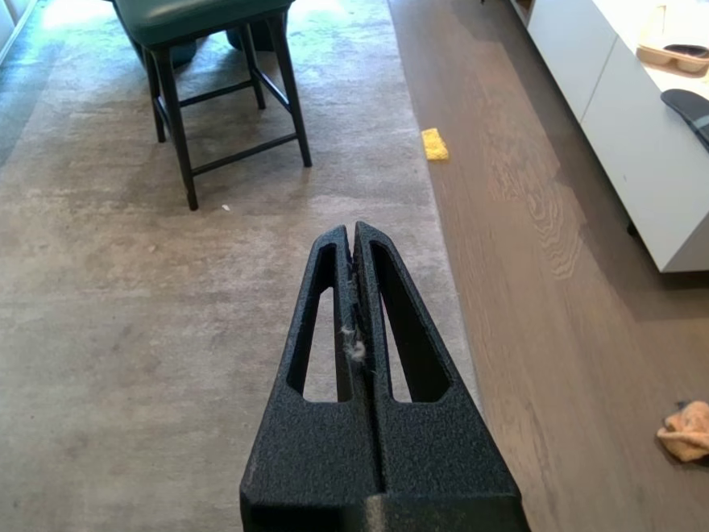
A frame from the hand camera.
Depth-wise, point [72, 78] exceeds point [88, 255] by 0.58 m.
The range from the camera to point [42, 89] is 1.98 m.
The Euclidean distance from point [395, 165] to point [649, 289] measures 0.80 m.
